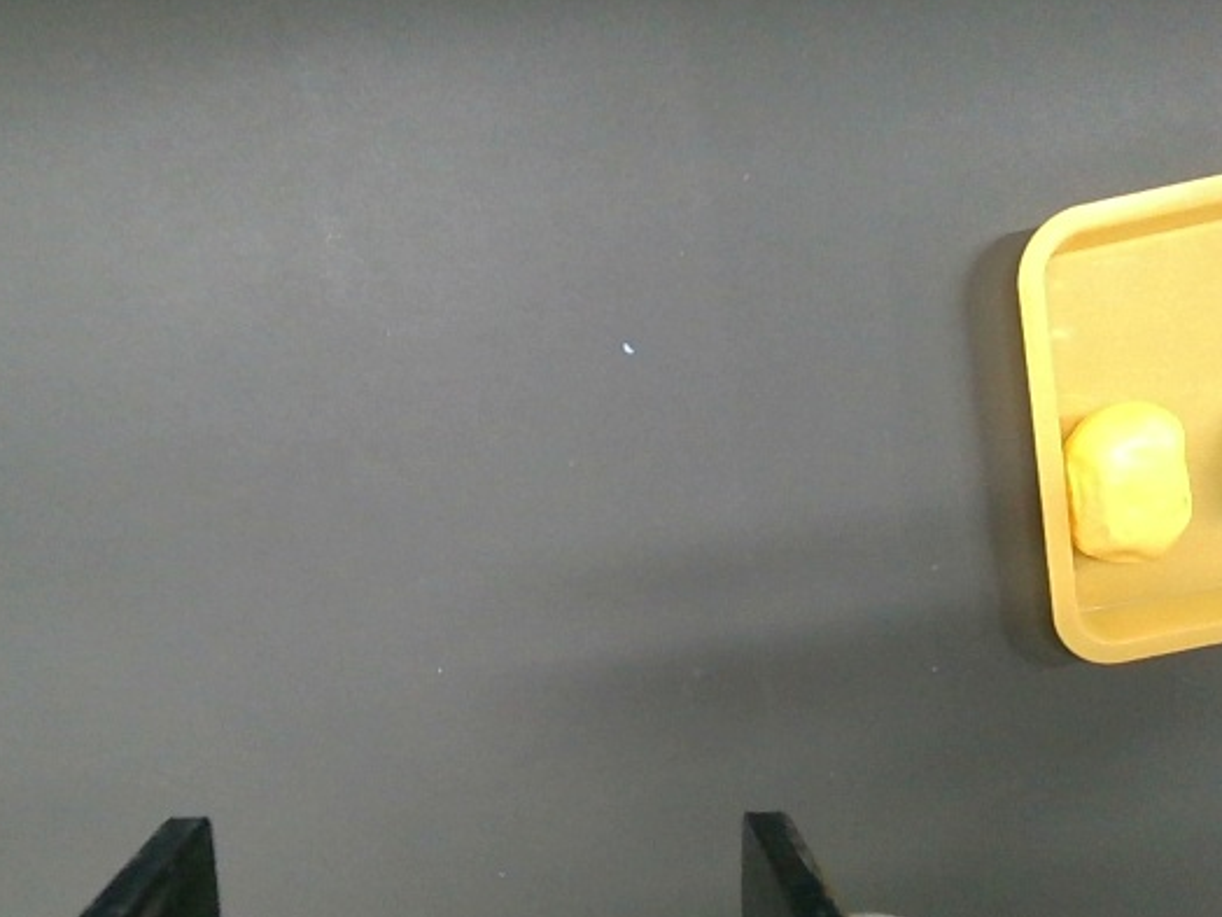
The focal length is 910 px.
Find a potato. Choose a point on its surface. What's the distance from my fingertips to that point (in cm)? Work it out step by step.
Where the fingertips would meet: at (482, 874), depth: about 16.4 cm
Potato: at (1132, 477), depth: about 48.6 cm
Ahead = object depth - fingertip depth = 48.6 - 16.4 = 32.2 cm
Right of the fingertips: about 33.2 cm
Down from the fingertips: about -9.2 cm
Distance = sqrt(ahead^2 + right^2 + down^2) = sqrt(32.2^2 + 33.2^2 + (-9.2)^2) = 47.2 cm
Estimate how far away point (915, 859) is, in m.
0.58
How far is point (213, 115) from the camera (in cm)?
49.3
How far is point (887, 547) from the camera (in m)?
0.54
